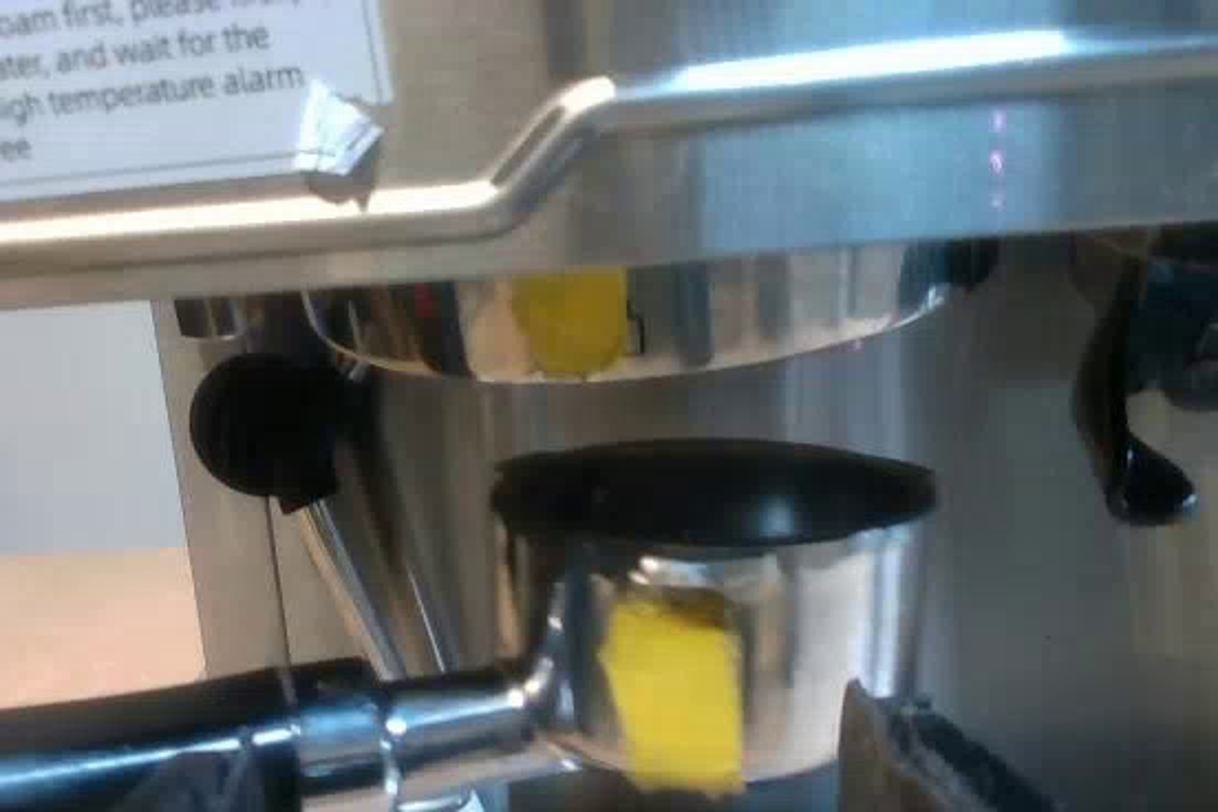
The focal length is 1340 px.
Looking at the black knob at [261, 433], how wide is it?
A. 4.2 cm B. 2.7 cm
B.
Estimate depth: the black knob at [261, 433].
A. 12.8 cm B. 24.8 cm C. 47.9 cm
B.
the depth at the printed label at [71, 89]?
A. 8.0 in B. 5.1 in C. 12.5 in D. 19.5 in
B.
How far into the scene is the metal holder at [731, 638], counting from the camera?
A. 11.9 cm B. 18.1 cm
B.
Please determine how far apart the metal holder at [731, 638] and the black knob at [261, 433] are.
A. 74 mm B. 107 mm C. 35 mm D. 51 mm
B.
